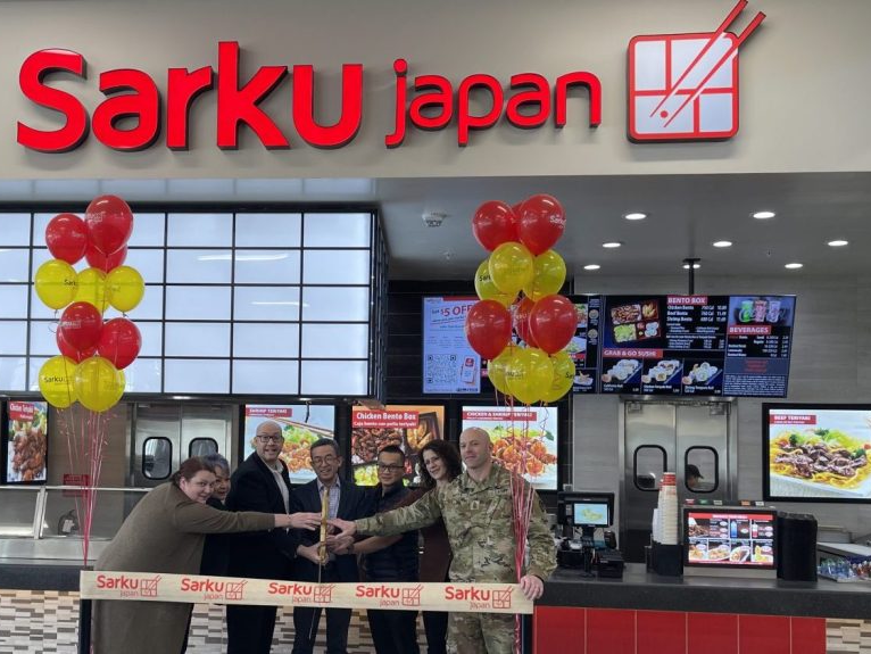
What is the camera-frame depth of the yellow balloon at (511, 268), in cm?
474.6
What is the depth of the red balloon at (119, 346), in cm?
517.6
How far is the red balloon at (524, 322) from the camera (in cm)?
501.6
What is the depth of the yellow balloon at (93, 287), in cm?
519.1
